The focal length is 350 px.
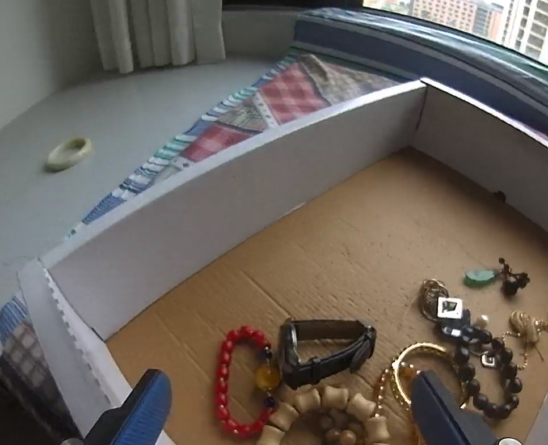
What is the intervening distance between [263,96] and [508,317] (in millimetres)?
455

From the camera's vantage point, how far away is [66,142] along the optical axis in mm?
500

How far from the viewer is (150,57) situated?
28.93 inches

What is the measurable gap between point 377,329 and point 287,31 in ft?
2.240

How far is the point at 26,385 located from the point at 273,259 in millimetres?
243

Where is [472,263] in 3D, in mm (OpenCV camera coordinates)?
(192, 34, 299)

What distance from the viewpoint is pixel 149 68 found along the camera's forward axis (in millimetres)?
756

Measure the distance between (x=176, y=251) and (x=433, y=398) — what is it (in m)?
0.212

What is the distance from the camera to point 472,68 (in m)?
0.552

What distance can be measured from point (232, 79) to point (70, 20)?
502 mm

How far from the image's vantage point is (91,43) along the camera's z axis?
0.766 m

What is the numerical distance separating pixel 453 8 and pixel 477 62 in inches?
8.12

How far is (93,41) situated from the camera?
76.6 cm

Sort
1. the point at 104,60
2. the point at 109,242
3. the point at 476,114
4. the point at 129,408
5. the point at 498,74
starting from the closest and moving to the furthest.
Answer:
the point at 129,408 < the point at 109,242 < the point at 476,114 < the point at 498,74 < the point at 104,60

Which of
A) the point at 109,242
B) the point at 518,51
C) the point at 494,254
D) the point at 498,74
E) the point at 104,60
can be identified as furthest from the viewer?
the point at 104,60

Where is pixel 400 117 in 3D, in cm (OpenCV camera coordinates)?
(14.9, -13.1, 39.1)

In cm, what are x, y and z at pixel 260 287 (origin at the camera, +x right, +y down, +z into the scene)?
(-1.1, 5.2, 27.9)

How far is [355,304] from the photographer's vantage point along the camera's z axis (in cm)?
26.7

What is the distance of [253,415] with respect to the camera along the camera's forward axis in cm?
20.3

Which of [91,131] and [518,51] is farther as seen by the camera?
[518,51]

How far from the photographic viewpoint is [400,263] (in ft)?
0.978

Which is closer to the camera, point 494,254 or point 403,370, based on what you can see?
point 403,370
